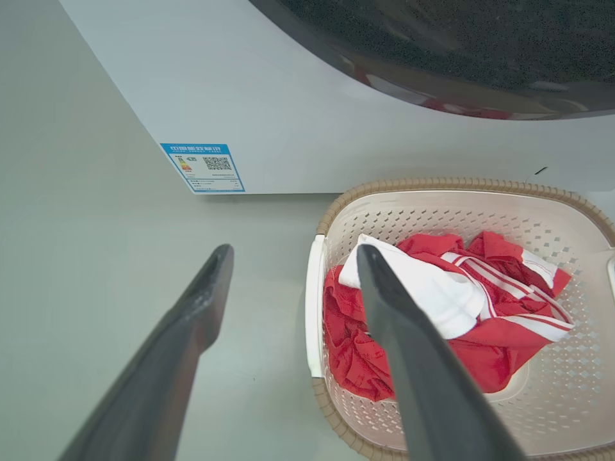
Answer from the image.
Guess how far the spot at pixel <116, 301> is from the lens.
(A) 857 millimeters (B) 405 millimeters

(B)

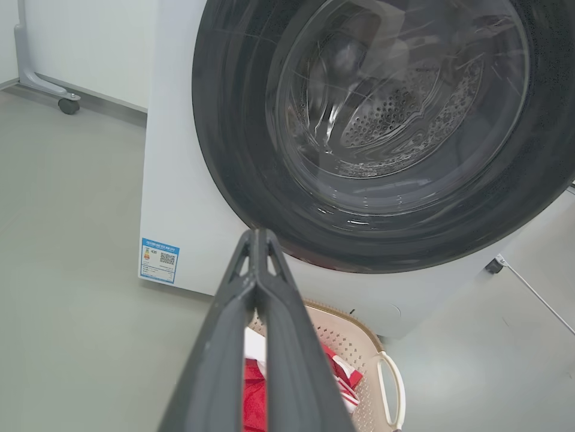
Guess how far the spot at pixel <232, 153> is from the lens.
(A) 582 millimeters (B) 390 millimeters (C) 867 millimeters

(B)

